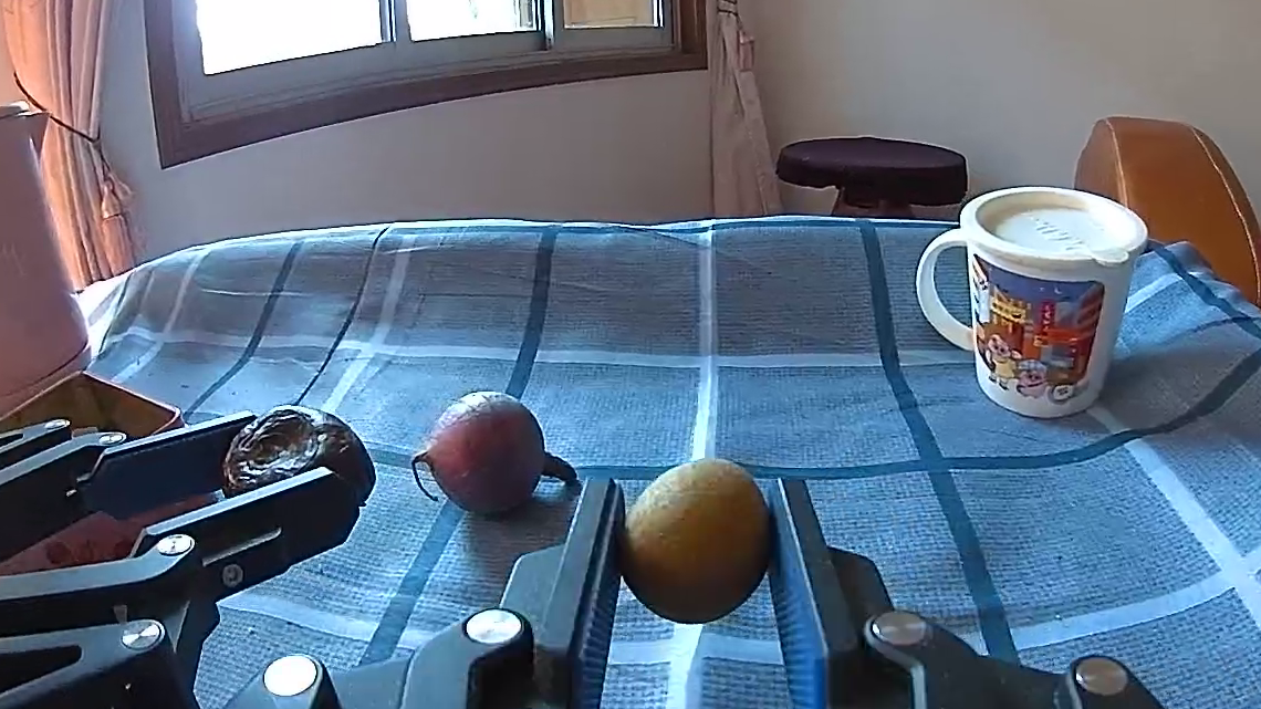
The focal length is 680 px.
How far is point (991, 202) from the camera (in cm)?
33.9
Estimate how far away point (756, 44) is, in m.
2.517
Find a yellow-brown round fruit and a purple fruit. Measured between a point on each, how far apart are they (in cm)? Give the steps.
Yellow-brown round fruit: pixel (695, 540), depth ~ 10.4 cm
Purple fruit: pixel (487, 456), depth ~ 25.1 cm
Difference across the image ~ 8.0 cm
Depth difference = 25.1 - 10.4 = 14.7 cm
Straight-line distance = sqrt(difference across the image**2 + depth difference**2) = sqrt(8.0**2 + 14.7**2) = 16.7 cm
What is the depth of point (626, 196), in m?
2.159
